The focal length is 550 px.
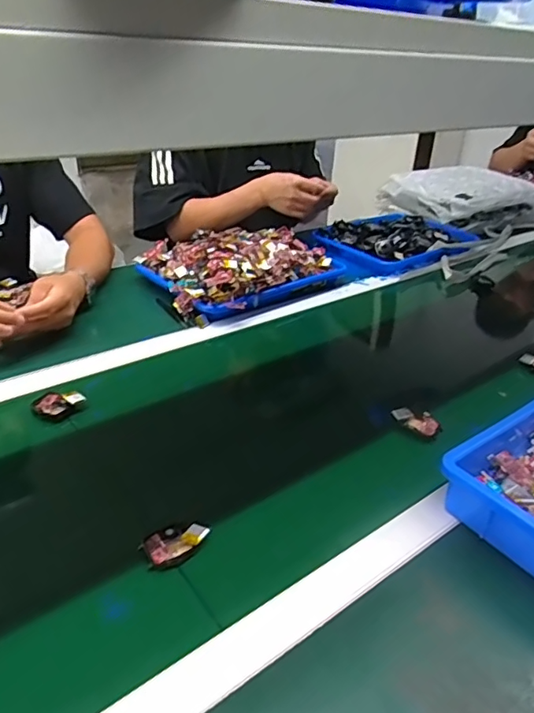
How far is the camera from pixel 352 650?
1.359 feet

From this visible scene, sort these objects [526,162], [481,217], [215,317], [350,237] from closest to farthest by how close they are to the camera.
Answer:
[215,317], [350,237], [481,217], [526,162]

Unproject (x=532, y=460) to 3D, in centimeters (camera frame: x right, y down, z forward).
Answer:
(28.5, 11.1, 58.8)

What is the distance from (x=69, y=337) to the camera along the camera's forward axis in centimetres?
88.3

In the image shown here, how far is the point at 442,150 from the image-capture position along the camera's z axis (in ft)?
7.614

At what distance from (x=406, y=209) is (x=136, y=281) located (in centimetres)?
77.1

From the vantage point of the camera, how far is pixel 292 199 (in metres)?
1.063

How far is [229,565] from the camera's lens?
52.6cm

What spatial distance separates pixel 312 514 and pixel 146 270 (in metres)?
0.526

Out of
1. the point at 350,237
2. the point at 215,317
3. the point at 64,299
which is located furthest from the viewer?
the point at 350,237

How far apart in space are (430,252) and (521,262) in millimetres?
674

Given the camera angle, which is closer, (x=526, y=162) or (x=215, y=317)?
(x=215, y=317)

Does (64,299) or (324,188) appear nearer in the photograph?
(64,299)

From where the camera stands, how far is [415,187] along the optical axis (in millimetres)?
1373

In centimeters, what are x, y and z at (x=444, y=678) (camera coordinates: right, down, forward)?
(13.3, 24.2, 41.1)

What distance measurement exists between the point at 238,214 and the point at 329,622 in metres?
0.854

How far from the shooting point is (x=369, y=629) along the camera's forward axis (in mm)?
432

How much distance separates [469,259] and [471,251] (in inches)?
1.24

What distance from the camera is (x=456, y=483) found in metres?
0.518

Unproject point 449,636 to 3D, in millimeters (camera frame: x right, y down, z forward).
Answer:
(147, 225, 442)

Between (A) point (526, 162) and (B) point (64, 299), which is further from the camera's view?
(A) point (526, 162)

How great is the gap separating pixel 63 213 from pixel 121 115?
0.259 meters

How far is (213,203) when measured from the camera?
1.114m
